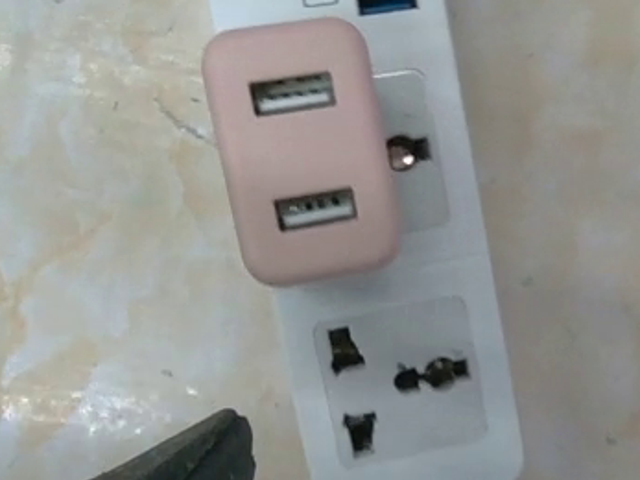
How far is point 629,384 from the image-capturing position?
0.669 ft

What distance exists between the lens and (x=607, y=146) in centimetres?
20.3

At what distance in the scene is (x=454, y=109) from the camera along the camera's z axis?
17.4 centimetres

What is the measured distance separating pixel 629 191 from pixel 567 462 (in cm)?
7.6

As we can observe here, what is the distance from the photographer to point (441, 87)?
0.17m

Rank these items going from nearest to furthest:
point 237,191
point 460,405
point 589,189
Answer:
point 237,191 → point 460,405 → point 589,189

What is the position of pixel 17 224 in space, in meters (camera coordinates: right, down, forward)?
(-0.069, -0.003, 0.208)

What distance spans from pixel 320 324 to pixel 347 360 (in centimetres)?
1.0

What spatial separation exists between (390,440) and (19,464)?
0.309 feet

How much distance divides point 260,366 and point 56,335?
4.8 centimetres

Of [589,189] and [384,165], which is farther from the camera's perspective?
[589,189]

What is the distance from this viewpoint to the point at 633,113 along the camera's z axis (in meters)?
0.20

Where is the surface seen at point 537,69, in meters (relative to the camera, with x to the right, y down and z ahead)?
(0.056, -0.044, 0.203)

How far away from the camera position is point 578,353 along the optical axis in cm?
20.4

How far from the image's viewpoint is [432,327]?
0.17 meters

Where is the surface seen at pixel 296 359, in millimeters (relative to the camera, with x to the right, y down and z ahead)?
(-5, 26, 176)

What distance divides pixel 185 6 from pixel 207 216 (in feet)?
0.16

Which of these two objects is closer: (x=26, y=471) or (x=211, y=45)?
(x=211, y=45)

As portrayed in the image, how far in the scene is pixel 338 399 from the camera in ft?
0.58

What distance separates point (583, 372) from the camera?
0.20m

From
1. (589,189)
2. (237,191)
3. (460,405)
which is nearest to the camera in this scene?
(237,191)

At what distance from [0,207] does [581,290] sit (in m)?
0.14

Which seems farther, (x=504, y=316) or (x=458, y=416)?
(x=504, y=316)
